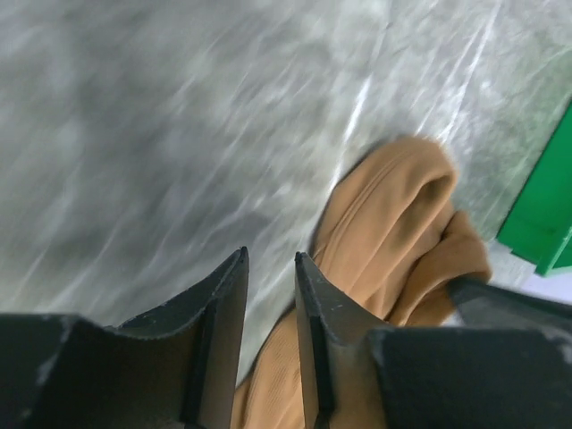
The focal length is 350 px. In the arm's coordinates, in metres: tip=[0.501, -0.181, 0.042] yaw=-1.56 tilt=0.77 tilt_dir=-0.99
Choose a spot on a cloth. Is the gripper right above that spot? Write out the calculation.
Cloth: pixel (391, 243)
Where the gripper would land: (244, 238)
Gap right in the picture ~ 0.071 m
Gap up in the picture ~ -0.015 m
Picture right, in the arm's axes = (cos(yaw), sin(yaw)) = (cos(-1.56), sin(-1.56)) = (0.011, -1.000)
Picture up, in the arm's axes = (-sin(yaw), cos(yaw)) = (1.000, 0.011)
Move = gap right * picture right + gap up * picture up = 0.071 * (0.011, -1.000) + (-0.015) * (1.000, 0.011) = (-0.014, -0.071) m
Target = tip + move = (0.501, -0.181) + (-0.014, -0.071) = (0.487, -0.252) m
Length of the move = sqrt((-0.014)**2 + (-0.071)**2) = 0.072 m
Lined up (within 0.02 m)? 0.072 >= 0.02, so no
